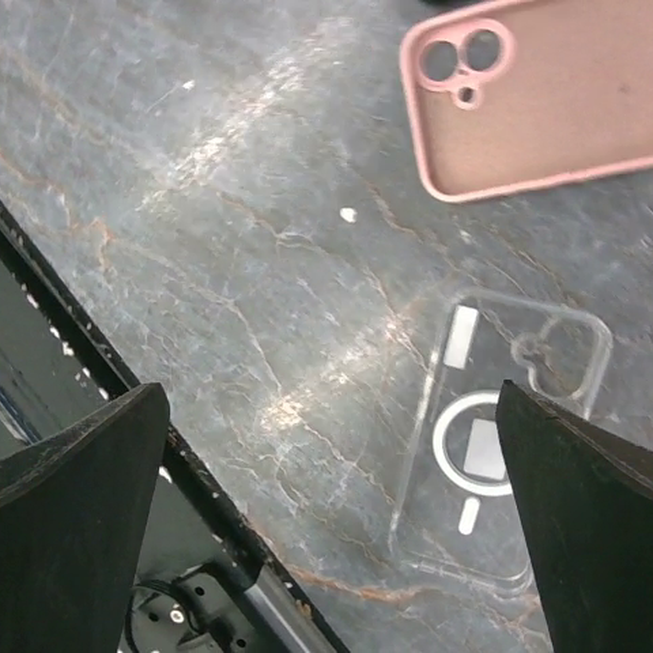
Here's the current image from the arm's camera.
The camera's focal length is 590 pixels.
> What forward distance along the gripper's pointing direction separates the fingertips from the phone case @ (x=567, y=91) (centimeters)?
14.8 centimeters
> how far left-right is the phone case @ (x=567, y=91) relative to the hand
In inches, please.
right 3.9 inches
